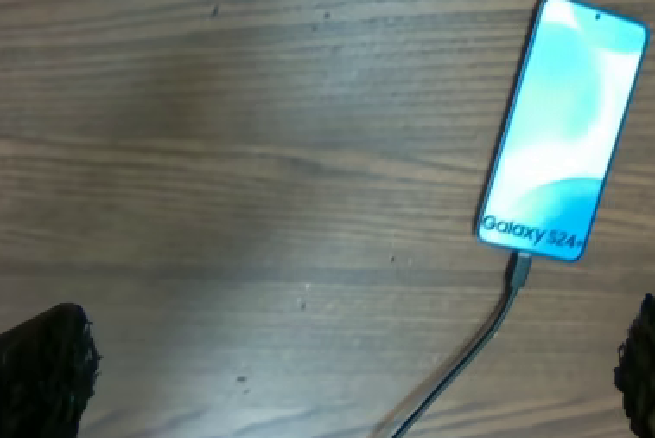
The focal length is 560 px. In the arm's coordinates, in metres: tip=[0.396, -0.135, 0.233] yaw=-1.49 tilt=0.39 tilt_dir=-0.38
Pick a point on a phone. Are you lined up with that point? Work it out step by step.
Phone: pixel (586, 44)
Where the gripper would land: (290, 153)
Offset right in the picture ≈ 0.180 m
Offset up in the picture ≈ 0.067 m
Picture right, in the arm's axes = (cos(yaw), sin(yaw)) = (cos(-1.49), sin(-1.49)) = (0.081, -0.997)
Picture up, in the arm's axes = (-sin(yaw), cos(yaw)) = (0.997, 0.081)
Move = offset right · picture right + offset up · picture up = 0.180 · (0.081, -0.997) + 0.067 · (0.997, 0.081) = (0.081, -0.174) m
Goal = tip + move = (0.396, -0.135) + (0.081, -0.174) = (0.477, -0.309) m
Distance to move = √(0.081² + (-0.174)²) = 0.192 m
Lined up (within 0.02 m)? 0.192 ≥ 0.02, so no
